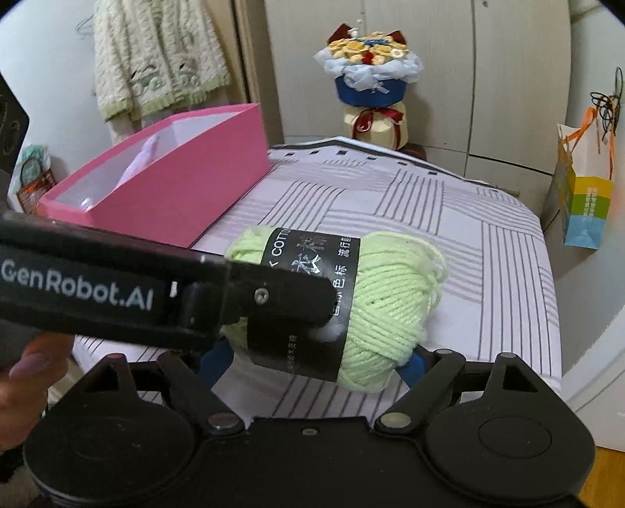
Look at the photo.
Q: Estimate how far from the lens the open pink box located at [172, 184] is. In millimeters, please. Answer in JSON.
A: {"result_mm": 270}
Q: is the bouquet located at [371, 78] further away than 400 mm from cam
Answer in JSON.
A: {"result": true}
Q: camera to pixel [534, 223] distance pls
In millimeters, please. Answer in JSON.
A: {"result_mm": 306}
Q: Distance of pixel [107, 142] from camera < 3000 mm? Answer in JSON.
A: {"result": true}
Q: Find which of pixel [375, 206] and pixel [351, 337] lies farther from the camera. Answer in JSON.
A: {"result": "pixel [375, 206]"}
